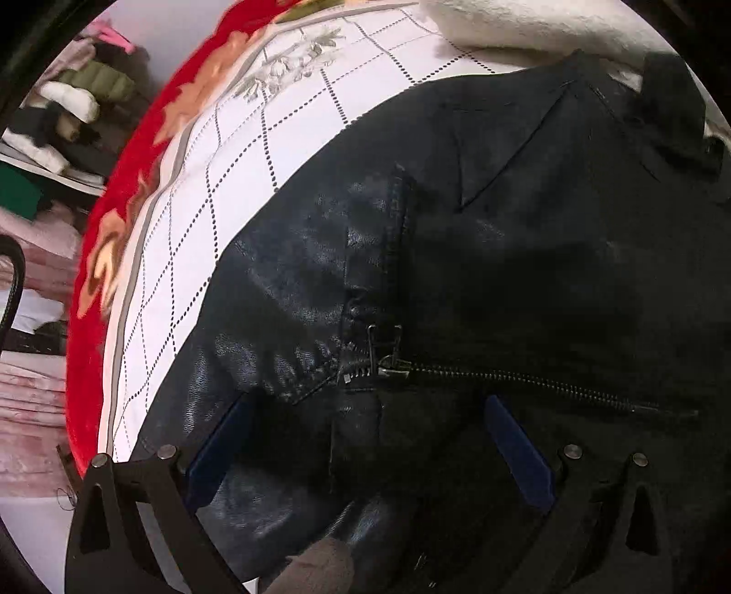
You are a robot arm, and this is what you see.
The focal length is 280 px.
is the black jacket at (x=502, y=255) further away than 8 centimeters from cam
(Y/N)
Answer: Y
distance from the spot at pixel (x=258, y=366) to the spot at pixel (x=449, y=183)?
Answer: I get 11.6 centimeters.
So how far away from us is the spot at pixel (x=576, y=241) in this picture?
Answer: Depth: 9.4 centimeters.
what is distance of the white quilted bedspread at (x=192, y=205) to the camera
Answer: Depth: 18.2 centimeters.
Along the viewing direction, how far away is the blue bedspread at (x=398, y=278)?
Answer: I'd need a view that shows the blue bedspread, and this one doesn't.
